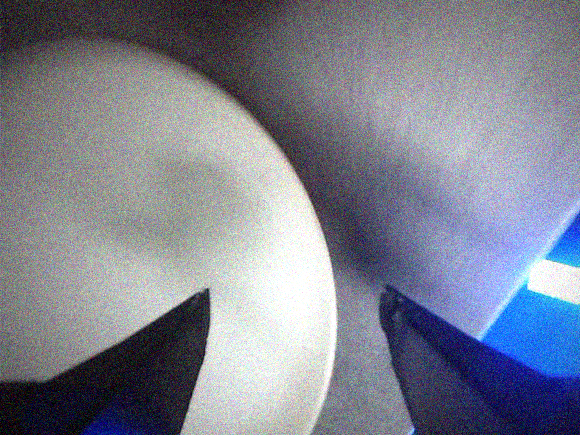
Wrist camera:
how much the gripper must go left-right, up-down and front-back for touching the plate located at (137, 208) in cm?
6.5 cm to the left, 1.6 cm up, 4.5 cm forward
